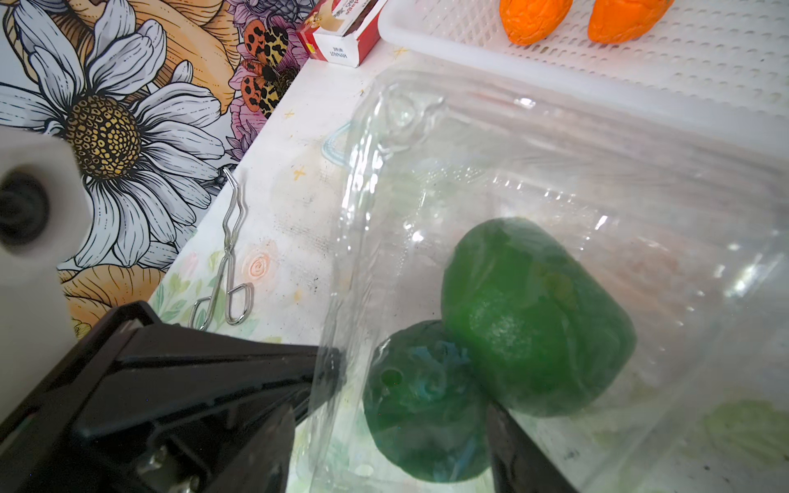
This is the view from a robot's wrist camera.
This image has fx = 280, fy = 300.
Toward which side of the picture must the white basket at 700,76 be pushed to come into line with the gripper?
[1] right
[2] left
[2]
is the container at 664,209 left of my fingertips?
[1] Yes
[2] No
[2]
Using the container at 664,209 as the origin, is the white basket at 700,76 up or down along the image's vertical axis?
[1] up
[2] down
[1]
